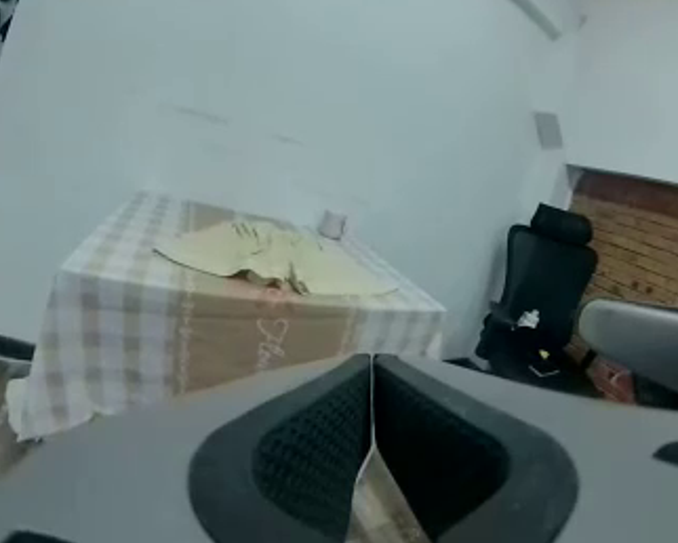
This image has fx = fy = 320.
<question>What's the range from the camera to pixel column 314, row 472 (inches)? Roughly is fine.</question>
<answer>3 in</answer>
<question>Find the depth of pixel column 455, row 137. (in inches) Roughly is fine.</question>
<answer>50 in</answer>
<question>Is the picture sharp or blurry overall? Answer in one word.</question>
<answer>Blurry</answer>
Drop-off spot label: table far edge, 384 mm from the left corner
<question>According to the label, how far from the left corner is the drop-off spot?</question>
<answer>The label puts the drop-off spot 384 mm from the left corner.</answer>
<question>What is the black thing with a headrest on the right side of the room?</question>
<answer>An office chair</answer>
<question>camera to the spot at column 257, row 249 distance pls
(in inches) Roughly is fine.</question>
<answer>31 in</answer>
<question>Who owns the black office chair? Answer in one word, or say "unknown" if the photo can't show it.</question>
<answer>Unknown</answer>
<question>Could you estimate how far pixel column 76, row 215 is from the camera (inches)? Roughly is fine.</question>
<answer>34 in</answer>
